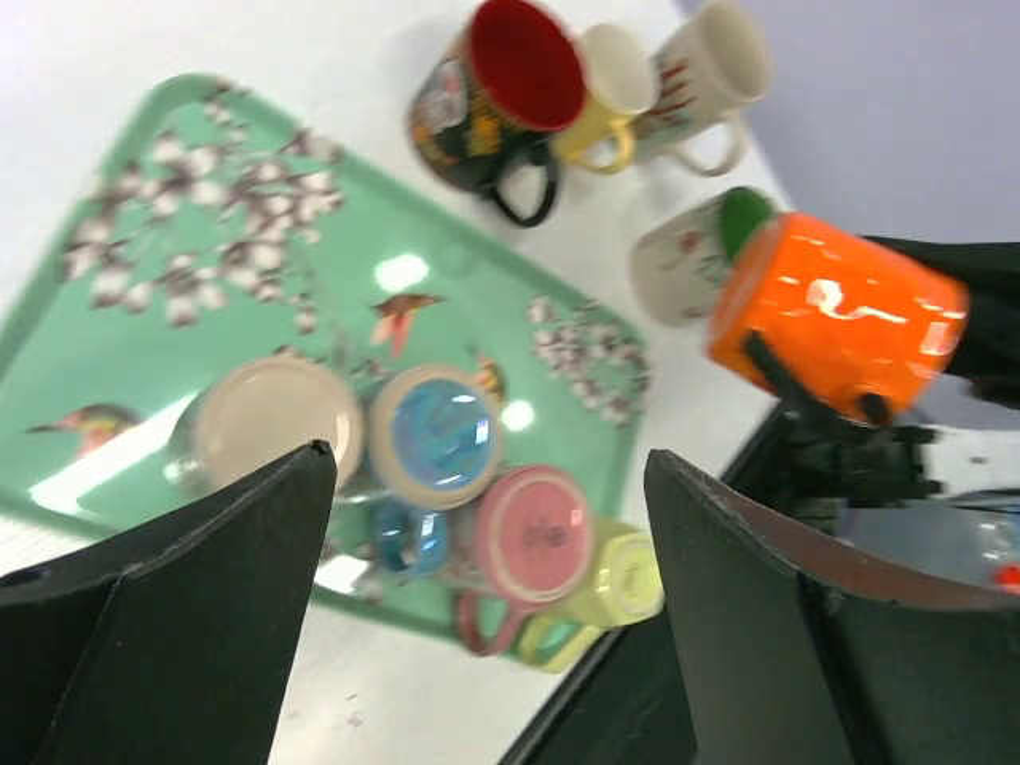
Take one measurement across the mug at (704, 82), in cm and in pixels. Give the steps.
True size ≈ 8.9 cm
Edges: (657, 65), (754, 101)
Size in the image = √((754 - 657)² + (101 - 65)²) = 103 px
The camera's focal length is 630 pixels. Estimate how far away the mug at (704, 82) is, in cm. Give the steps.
Depth = focal length × true size / size in the image = 630 × 8.9 / 103 = 54.4 cm
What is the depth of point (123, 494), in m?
0.37
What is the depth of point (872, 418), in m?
0.28
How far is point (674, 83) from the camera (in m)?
0.54
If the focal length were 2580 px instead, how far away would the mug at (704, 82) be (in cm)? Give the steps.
Depth = focal length × true size / size in the image = 2580 × 8.9 / 103 = 222.9 cm
